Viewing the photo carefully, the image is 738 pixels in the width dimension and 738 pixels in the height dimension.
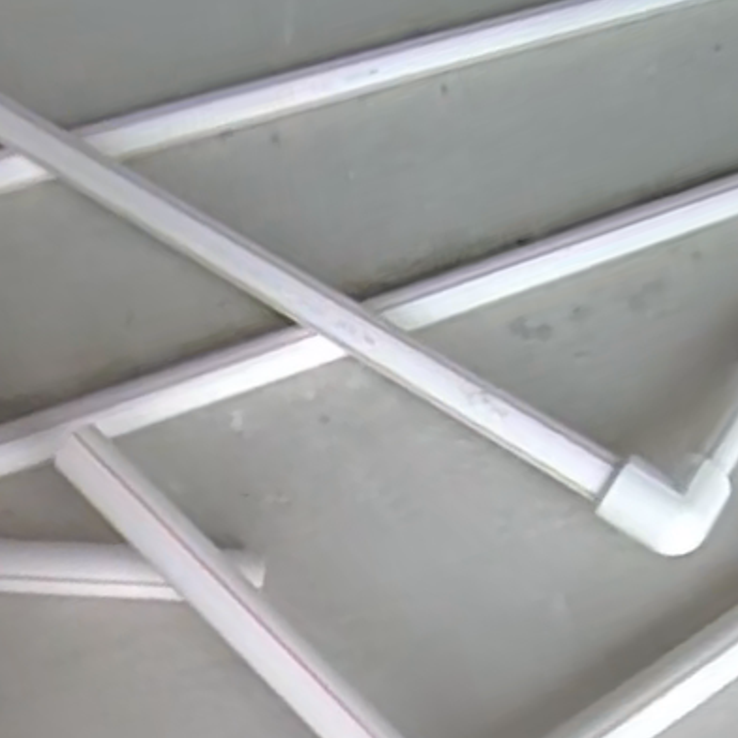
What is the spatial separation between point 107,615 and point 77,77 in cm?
40.8

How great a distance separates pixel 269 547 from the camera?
602 mm

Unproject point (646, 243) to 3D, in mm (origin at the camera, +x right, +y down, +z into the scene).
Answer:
(166, -75, 723)

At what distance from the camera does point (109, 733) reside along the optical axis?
0.533 m

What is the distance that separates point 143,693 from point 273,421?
0.540 feet

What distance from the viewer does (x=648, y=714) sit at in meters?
0.539

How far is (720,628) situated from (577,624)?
0.066m

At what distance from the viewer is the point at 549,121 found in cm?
79.6

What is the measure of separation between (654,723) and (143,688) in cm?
23.5

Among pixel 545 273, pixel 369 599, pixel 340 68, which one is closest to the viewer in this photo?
pixel 369 599

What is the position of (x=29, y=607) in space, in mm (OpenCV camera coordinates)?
(-165, 116, 563)

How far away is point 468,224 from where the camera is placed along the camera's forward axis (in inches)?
28.95

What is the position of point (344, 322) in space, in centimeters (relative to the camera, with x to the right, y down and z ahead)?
(-1.3, -2.4, 62.0)

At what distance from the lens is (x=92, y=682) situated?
0.545m

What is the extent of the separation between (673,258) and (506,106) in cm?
15.8

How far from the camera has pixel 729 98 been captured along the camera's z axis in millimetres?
841

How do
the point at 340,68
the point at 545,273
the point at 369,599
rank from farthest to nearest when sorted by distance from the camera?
the point at 340,68
the point at 545,273
the point at 369,599

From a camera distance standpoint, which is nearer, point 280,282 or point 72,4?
point 280,282

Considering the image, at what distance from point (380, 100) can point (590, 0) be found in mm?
173

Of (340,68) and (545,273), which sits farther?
(340,68)

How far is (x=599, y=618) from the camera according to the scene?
590mm

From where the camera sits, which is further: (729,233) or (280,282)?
(729,233)

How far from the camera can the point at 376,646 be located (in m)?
0.577
